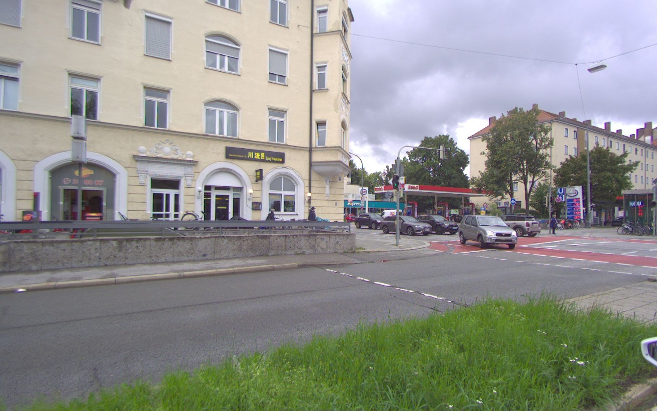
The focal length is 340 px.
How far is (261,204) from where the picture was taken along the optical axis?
19787 mm

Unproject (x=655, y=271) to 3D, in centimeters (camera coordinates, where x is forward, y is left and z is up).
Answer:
(878, -846, -158)

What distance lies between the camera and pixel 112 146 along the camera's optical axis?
52.5 ft

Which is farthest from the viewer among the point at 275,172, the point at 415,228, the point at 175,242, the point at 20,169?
the point at 415,228

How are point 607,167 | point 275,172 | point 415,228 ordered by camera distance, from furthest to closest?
point 607,167 → point 415,228 → point 275,172

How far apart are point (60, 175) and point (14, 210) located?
2.15 m

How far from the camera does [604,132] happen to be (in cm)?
6368

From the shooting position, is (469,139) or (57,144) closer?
(57,144)

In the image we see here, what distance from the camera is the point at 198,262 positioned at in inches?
372

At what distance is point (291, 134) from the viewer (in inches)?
817

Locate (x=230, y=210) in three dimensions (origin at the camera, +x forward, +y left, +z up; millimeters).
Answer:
(19429, 5795, -126)

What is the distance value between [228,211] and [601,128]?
76818 millimetres

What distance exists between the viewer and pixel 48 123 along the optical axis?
14.8 meters

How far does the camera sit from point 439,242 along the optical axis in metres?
17.0

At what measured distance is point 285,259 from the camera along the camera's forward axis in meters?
10.2

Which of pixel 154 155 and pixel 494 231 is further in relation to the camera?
pixel 154 155

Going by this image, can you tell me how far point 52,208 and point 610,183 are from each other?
2178 inches

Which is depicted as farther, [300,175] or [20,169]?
[300,175]

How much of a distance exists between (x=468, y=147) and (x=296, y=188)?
5684 cm

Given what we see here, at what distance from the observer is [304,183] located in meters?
21.2

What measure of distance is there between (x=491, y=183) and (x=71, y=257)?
38687 millimetres

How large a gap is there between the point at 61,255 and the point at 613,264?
1537 centimetres

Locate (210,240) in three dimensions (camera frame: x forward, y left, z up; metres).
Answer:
(10.32, 3.70, -0.95)
